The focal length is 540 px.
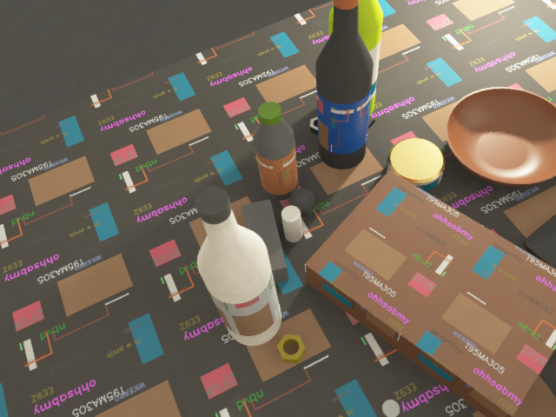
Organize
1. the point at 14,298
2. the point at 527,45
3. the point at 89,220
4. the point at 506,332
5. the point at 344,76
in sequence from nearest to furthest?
the point at 506,332, the point at 344,76, the point at 14,298, the point at 89,220, the point at 527,45

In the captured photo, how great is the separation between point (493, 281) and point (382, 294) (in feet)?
0.46

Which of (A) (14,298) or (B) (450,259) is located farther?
(A) (14,298)

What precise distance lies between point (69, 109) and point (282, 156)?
1.515ft

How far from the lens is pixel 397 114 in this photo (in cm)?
89.7

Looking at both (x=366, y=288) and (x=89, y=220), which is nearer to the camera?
(x=366, y=288)

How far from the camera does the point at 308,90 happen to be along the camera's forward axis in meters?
0.94

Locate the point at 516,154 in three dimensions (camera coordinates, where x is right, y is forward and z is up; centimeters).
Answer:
(37.0, 83.0, 8.4)

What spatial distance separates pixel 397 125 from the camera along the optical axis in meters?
0.89

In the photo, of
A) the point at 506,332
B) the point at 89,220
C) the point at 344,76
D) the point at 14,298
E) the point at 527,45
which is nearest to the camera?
the point at 506,332

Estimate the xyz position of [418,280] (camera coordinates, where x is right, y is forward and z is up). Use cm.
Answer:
(17.8, 67.9, -9.1)

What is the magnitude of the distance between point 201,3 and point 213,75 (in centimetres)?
166.6

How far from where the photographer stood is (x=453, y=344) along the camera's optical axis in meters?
0.63

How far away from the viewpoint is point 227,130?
910 millimetres

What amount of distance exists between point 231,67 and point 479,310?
23.99 inches

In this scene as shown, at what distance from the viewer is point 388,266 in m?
0.69

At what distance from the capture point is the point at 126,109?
0.96 metres

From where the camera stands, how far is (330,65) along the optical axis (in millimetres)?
683

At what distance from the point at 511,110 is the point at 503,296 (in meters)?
0.35

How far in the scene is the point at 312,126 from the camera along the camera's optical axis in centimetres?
88.2

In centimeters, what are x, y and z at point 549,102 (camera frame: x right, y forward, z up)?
(41.8, 82.6, 16.3)

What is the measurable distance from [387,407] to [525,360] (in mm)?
170

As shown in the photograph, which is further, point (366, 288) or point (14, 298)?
point (14, 298)
